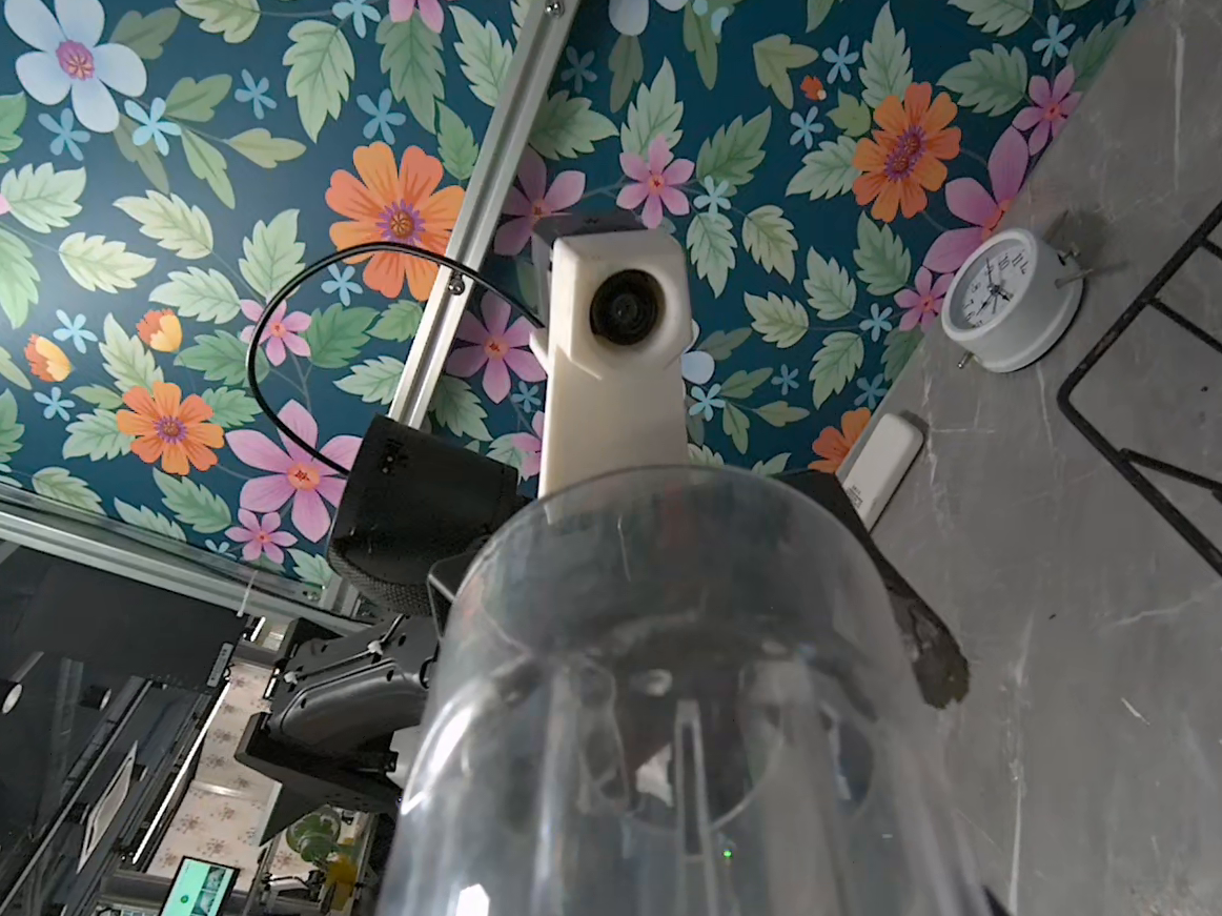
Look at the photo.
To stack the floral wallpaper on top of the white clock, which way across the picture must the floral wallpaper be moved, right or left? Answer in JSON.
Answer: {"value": "right"}
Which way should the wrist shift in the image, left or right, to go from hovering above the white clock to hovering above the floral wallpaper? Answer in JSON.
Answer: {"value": "left"}
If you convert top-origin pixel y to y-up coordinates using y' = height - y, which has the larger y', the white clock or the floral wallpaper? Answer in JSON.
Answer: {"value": "the floral wallpaper"}
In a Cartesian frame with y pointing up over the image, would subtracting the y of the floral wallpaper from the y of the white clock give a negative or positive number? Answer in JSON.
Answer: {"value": "negative"}
